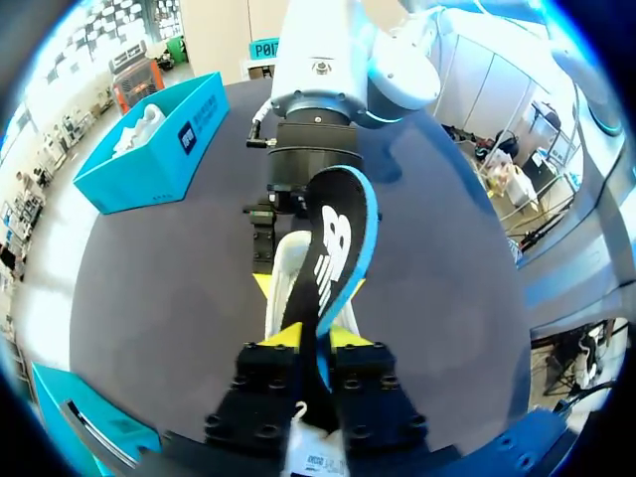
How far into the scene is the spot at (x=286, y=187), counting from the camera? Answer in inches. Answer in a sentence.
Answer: The distance from the camera to the spot at (x=286, y=187) is 5.2 in.
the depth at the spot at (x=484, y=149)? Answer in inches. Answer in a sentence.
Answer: From where the picture was taken, the spot at (x=484, y=149) is about 62.8 in away.
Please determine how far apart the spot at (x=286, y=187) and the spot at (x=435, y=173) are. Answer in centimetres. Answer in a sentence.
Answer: The distance separating the spot at (x=286, y=187) and the spot at (x=435, y=173) is roughly 37.9 cm.
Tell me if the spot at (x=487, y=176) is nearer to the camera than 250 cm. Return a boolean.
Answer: True
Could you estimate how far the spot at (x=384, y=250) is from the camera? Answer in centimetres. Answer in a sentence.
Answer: The estimated depth of the spot at (x=384, y=250) from the camera is 28.9 cm.
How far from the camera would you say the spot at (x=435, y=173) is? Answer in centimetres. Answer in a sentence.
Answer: In this image, the depth of the spot at (x=435, y=173) is roughly 37.4 cm.
